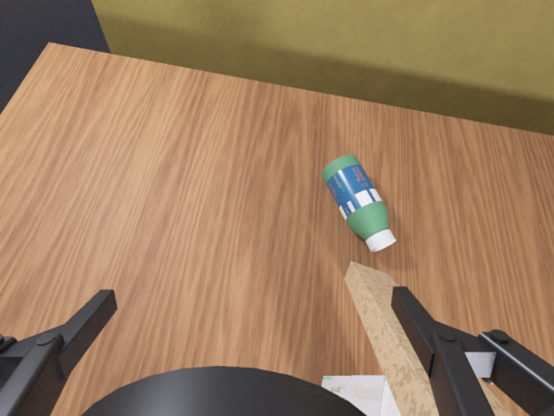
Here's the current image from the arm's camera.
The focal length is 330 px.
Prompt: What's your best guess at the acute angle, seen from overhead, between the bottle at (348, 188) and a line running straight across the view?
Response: Around 68°

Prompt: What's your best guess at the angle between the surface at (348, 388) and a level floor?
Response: Around 90°

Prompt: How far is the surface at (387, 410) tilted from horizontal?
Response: Around 0°

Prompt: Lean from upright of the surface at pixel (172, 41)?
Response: Around 0°

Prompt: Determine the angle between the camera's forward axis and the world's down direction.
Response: Around 28°

